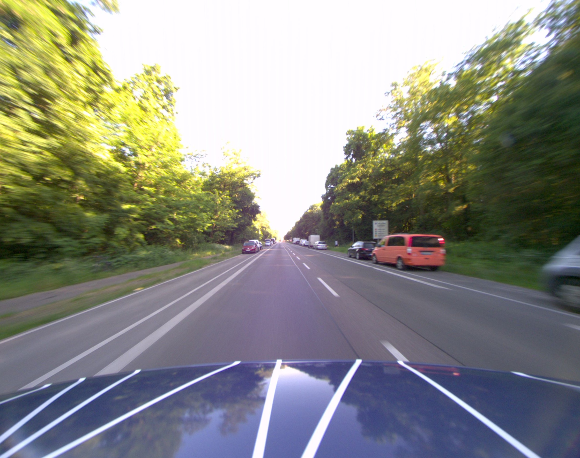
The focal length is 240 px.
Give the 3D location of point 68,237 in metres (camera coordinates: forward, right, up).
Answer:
(11.30, -11.14, -0.42)

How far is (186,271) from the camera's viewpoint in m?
13.0

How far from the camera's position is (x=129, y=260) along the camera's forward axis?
1348cm

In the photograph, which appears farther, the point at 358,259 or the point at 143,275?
the point at 358,259

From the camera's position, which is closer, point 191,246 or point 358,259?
point 358,259

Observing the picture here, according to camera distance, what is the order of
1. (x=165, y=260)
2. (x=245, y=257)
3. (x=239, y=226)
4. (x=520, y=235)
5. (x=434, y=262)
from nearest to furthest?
(x=434, y=262)
(x=520, y=235)
(x=165, y=260)
(x=245, y=257)
(x=239, y=226)

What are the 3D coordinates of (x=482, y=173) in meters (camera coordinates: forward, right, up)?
(12.63, 9.75, 2.78)

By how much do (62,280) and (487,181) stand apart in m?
20.2

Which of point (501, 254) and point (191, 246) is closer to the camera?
point (501, 254)

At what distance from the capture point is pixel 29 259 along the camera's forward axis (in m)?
10.2

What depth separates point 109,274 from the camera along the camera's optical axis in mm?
11626

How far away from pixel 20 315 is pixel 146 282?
15.0ft

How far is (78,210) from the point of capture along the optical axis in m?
12.3

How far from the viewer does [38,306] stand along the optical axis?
6.72 metres

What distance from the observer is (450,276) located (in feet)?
35.4

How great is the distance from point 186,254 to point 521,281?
23431 millimetres

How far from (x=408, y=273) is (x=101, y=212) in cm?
1768

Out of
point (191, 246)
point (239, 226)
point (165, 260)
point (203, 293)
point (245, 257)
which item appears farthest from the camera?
point (239, 226)

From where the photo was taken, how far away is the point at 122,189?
14.5 metres

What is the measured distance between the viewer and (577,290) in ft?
16.5

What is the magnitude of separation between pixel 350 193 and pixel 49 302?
40020 mm

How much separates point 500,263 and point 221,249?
29832 millimetres

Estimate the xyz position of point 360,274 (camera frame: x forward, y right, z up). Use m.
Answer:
(10.87, 3.22, -2.14)
